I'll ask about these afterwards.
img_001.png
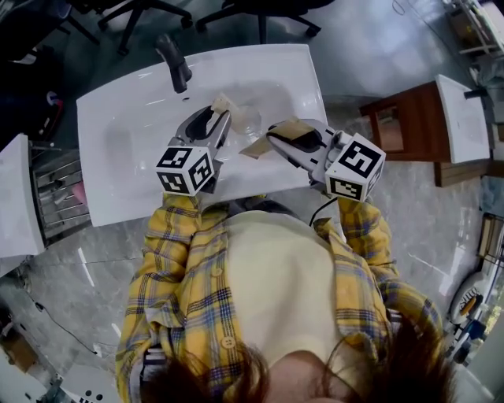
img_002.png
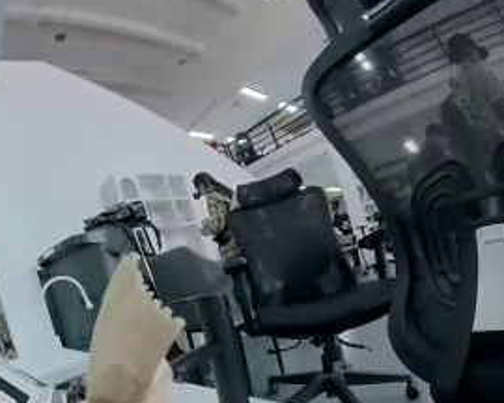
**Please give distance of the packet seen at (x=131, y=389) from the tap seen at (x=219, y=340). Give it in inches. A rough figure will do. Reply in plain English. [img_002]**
Straight-line distance, the packet seen at (x=131, y=389) to the tap seen at (x=219, y=340): 11 inches.

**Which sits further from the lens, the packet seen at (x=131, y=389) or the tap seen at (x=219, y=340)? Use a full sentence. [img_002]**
Of the pair the tap seen at (x=219, y=340) and the packet seen at (x=131, y=389), the one farther out is the tap.

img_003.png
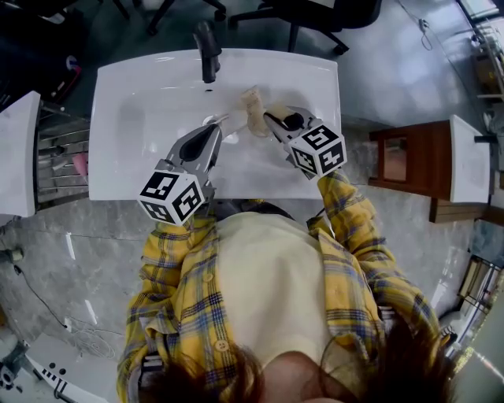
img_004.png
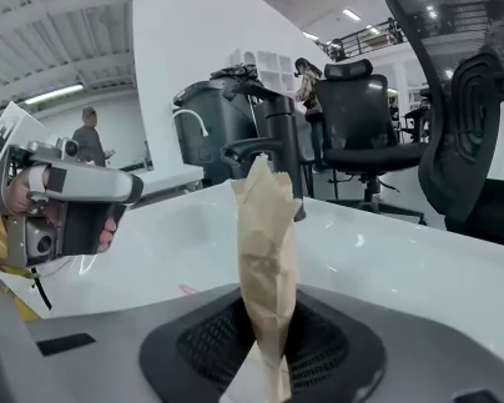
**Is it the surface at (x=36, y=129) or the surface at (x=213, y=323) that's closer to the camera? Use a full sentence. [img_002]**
Weighing the surface at (x=36, y=129) against the surface at (x=213, y=323) for camera distance, the nearer is the surface at (x=213, y=323).

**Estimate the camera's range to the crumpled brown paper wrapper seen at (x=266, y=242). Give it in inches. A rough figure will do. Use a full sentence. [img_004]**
From where the picture was taken, the crumpled brown paper wrapper seen at (x=266, y=242) is about 3 inches away.

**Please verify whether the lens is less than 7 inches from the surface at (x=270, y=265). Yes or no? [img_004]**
yes

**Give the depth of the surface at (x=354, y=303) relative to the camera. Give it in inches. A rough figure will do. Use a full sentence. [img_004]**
The camera is separated from the surface at (x=354, y=303) by 3 inches.

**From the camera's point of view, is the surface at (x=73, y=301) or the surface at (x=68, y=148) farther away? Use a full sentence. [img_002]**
In terms of distance to the camera, between the surface at (x=68, y=148) and the surface at (x=73, y=301) the larger belongs to the surface at (x=68, y=148).

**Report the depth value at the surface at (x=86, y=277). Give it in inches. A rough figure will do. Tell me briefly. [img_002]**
The depth at the surface at (x=86, y=277) is 46 inches.

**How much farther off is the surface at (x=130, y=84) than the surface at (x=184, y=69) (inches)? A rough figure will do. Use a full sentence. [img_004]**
The difference in camera distance, the surface at (x=130, y=84) minus the surface at (x=184, y=69), is 51 inches.

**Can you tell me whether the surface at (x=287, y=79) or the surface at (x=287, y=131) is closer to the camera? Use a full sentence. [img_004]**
Of the surface at (x=287, y=131) and the surface at (x=287, y=79), the one nearer the lens is the surface at (x=287, y=131).

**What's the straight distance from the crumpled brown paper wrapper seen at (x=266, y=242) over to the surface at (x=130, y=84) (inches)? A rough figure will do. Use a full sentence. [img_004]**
The actual distance between the crumpled brown paper wrapper seen at (x=266, y=242) and the surface at (x=130, y=84) is close to 186 inches.

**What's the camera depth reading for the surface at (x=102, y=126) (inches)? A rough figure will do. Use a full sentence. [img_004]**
The distance from the camera to the surface at (x=102, y=126) is 123 inches.

